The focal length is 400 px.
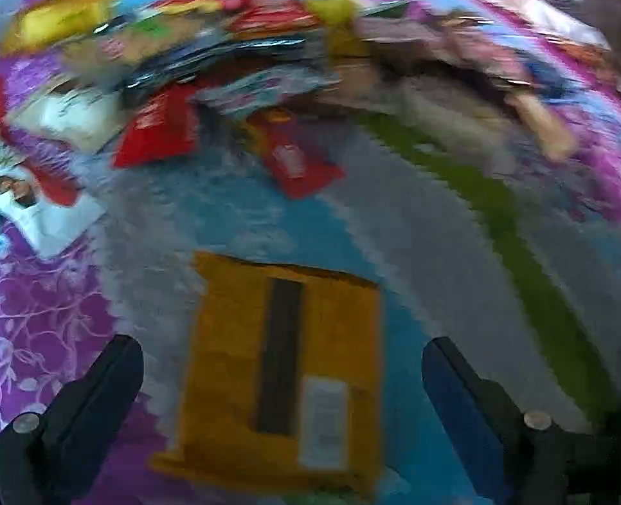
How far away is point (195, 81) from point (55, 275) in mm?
131

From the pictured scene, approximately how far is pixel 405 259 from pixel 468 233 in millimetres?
45

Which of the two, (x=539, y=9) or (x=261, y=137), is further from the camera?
(x=539, y=9)

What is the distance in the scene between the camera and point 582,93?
1.219 feet

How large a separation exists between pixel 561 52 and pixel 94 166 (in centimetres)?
62.0

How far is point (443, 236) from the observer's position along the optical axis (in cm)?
20.0

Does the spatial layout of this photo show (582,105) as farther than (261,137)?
Yes

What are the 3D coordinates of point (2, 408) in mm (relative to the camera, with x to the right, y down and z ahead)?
(-104, 55, 97)

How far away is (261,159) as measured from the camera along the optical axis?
0.663ft

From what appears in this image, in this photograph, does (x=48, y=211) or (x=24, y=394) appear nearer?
(x=24, y=394)

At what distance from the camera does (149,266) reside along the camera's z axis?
0.160 m

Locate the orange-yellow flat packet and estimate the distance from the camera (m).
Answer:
(280, 378), 0.134 m

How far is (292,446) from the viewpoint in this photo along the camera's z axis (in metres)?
0.122

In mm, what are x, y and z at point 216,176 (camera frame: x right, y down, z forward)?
(-48, -39, 196)

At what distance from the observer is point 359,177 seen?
21.4 cm

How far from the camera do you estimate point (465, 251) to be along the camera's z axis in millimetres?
197

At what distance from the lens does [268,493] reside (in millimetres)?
117

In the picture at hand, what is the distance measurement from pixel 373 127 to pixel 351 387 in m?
0.169
